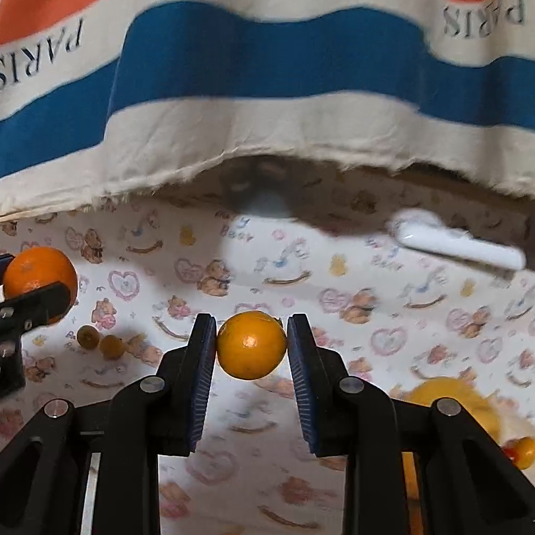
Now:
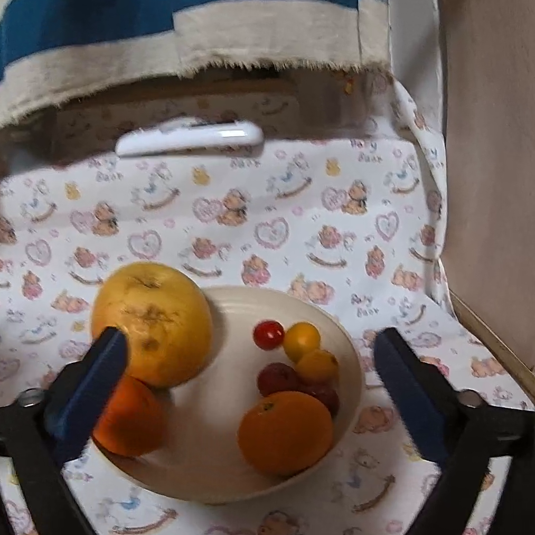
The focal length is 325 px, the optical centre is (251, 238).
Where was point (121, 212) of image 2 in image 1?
[382, 303]
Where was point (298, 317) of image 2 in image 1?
[517, 432]
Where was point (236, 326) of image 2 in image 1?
hidden
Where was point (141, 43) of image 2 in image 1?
[431, 123]
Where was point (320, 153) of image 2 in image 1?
out of view
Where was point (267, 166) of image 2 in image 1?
[512, 291]
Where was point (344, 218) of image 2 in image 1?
out of view
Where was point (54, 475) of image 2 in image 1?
on the gripper
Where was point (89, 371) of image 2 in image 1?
on the gripper
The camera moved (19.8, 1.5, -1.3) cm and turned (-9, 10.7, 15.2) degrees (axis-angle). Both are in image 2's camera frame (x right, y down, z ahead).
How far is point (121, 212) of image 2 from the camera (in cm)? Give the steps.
Same point in image 1: (382, 303)
Lens distortion: too large to triangulate
Estimated depth ~ 30.2 cm
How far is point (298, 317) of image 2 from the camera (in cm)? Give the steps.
Same point in image 1: (517, 432)
Lens distortion: too large to triangulate
Estimated depth ~ 25.7 cm
